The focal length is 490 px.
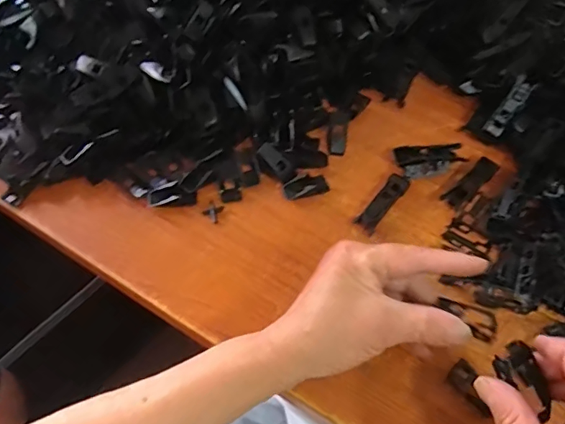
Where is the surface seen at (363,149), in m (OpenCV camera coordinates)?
(0.077, -0.060, 0.470)

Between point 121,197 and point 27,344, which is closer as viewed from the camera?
point 121,197

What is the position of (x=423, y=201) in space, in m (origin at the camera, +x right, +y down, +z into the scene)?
(0.126, -0.009, 0.442)

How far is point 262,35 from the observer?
0.464m

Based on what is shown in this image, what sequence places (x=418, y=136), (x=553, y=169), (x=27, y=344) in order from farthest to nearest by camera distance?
(x=27, y=344)
(x=418, y=136)
(x=553, y=169)

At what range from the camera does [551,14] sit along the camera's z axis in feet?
1.579

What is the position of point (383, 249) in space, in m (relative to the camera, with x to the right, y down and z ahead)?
(0.067, 0.024, 0.326)

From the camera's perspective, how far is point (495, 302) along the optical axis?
38.9 centimetres

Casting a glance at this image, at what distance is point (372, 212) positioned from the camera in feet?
1.390

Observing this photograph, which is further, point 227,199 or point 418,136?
point 418,136

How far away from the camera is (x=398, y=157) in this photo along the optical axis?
45.8 cm

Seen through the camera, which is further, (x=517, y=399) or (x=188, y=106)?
(x=188, y=106)

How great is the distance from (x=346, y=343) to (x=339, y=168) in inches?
7.67

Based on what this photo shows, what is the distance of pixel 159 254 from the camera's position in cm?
40.9

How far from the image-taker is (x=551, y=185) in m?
0.408

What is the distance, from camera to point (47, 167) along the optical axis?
426 millimetres

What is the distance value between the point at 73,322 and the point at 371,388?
0.454 metres

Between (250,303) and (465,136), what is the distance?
0.268 m

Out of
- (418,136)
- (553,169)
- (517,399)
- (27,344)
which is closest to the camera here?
(517,399)

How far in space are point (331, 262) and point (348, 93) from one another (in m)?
0.232

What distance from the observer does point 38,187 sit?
0.426 m

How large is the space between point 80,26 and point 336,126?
10.08 inches

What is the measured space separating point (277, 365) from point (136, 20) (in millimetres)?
336
